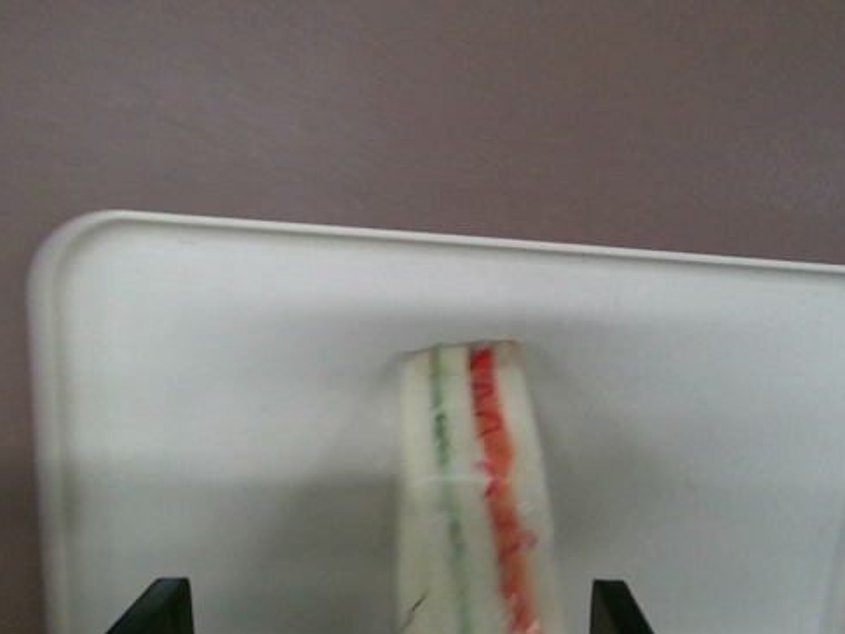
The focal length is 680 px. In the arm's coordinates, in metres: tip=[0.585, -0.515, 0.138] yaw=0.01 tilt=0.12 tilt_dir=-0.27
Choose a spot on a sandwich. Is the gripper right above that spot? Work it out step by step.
Sandwich: pixel (476, 546)
Spot straight below the gripper: (382, 431)
Offset right in the picture: about 0.030 m
Offset up in the picture: about -0.020 m
Picture right, in the arm's axes = (cos(yaw), sin(yaw)) = (cos(0.01), sin(0.01)) = (1.000, 0.010)
Picture up, in the arm's axes = (-sin(yaw), cos(yaw)) = (-0.010, 1.000)
Move = offset right * picture right + offset up * picture up = 0.030 * (1.000, 0.010) + (-0.020) * (-0.010, 1.000) = (0.030, -0.020) m
Target = tip + move = (0.585, -0.515) + (0.030, -0.020) = (0.615, -0.535) m
Distance to move = sqrt(0.030^2 + (-0.020)^2) = 0.036 m
Lined up (within 0.02 m)? 0.036 >= 0.02, so no
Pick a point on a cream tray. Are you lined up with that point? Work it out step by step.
Cream tray: pixel (236, 397)
Spot straight below the gripper: (382, 431)
Offset right in the picture: about -0.060 m
Offset up in the picture: about 0.018 m
Picture right, in the arm's axes = (cos(yaw), sin(yaw)) = (cos(0.01), sin(0.01)) = (1.000, 0.010)
Picture up, in the arm's axes = (-sin(yaw), cos(yaw)) = (-0.010, 1.000)
Move = offset right * picture right + offset up * picture up = -0.060 * (1.000, 0.010) + 0.018 * (-0.010, 1.000) = (-0.060, 0.017) m
Target = tip + move = (0.585, -0.515) + (-0.060, 0.017) = (0.525, -0.498) m
Distance to move = sqrt((-0.060)^2 + 0.017^2) = 0.062 m
Lined up (within 0.02 m)? 0.062 >= 0.02, so no
